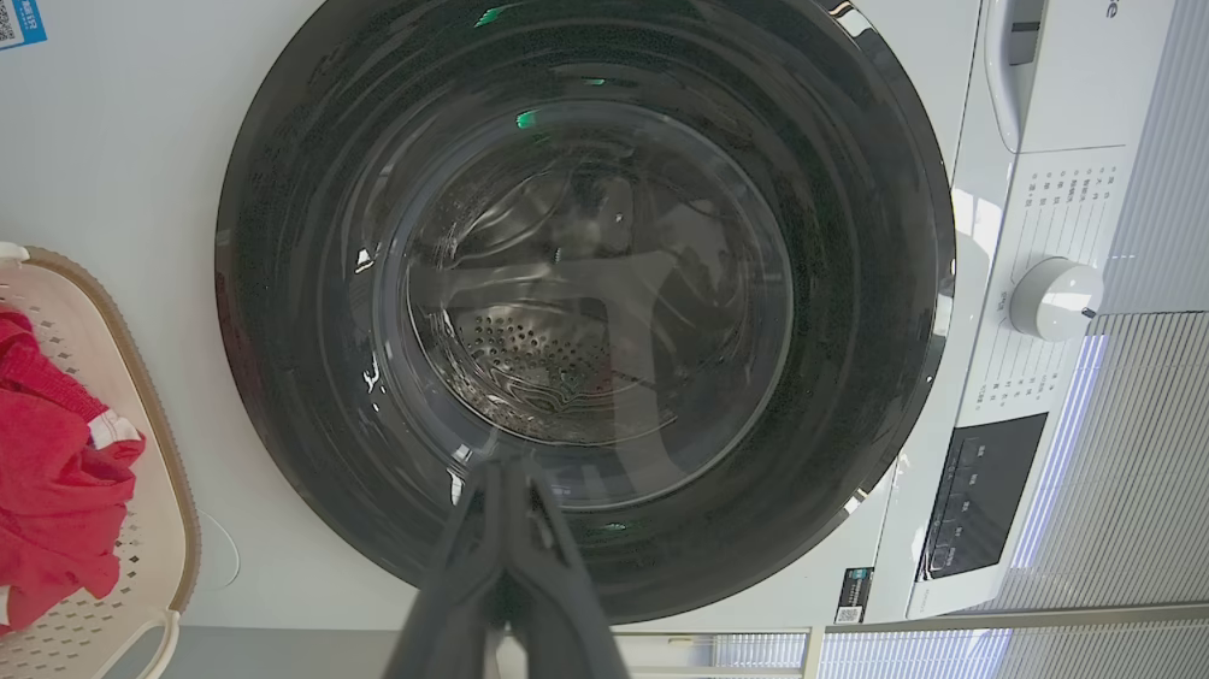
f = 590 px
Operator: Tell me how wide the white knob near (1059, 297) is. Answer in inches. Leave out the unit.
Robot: 1.9
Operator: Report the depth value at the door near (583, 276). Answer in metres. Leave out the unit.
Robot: 0.409
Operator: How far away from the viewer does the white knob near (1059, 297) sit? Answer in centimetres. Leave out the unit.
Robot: 33.7
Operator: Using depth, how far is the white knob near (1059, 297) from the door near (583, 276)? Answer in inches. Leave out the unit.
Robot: 11.2
